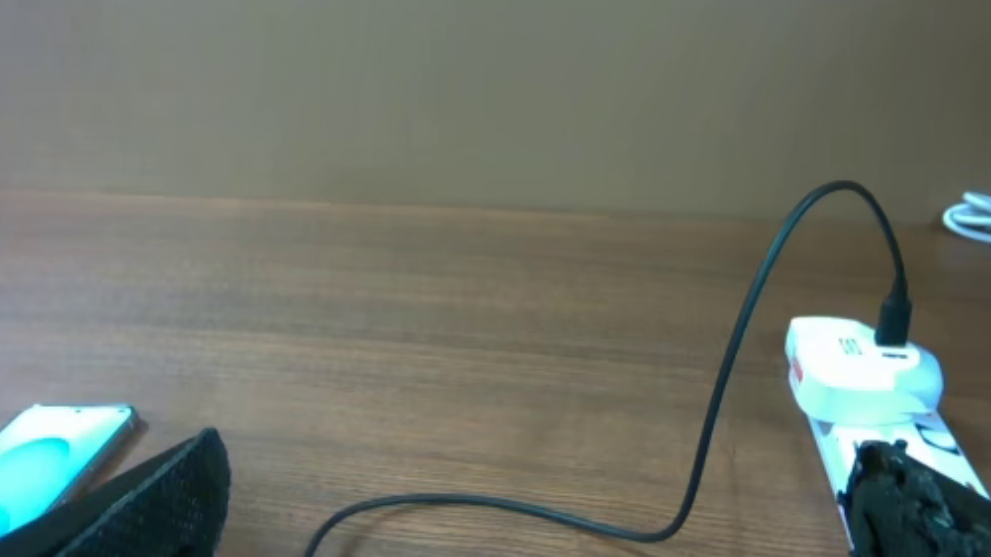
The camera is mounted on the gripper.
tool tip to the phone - 0.36 meters
